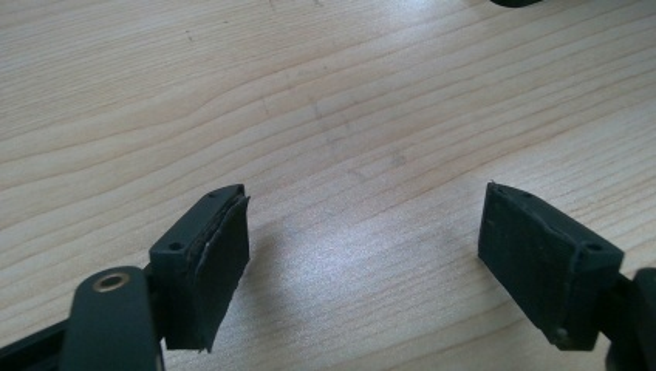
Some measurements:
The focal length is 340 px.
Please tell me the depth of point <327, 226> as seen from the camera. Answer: Approximately 4.6 inches
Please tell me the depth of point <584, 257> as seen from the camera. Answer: Approximately 2.3 inches
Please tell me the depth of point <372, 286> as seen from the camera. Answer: Approximately 4.2 inches
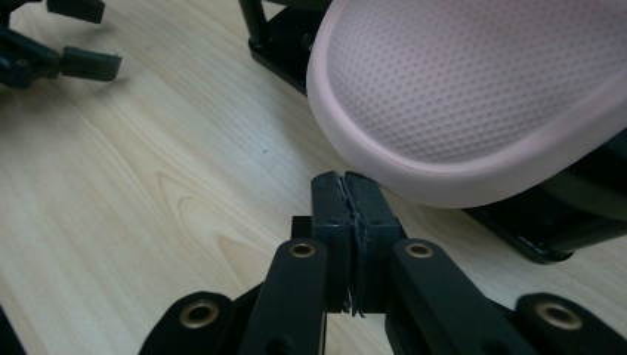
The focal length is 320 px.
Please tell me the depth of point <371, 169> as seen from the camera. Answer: Approximately 4.2 inches
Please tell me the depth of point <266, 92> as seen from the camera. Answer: Approximately 10.2 inches
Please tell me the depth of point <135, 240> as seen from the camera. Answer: Approximately 8.6 inches
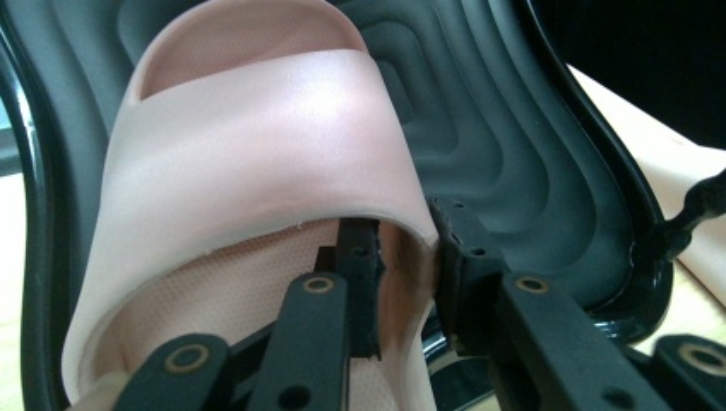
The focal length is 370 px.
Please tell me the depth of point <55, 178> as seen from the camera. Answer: Approximately 5.8 inches
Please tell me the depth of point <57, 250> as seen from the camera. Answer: Approximately 5.5 inches
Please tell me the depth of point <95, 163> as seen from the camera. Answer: Approximately 6.2 inches
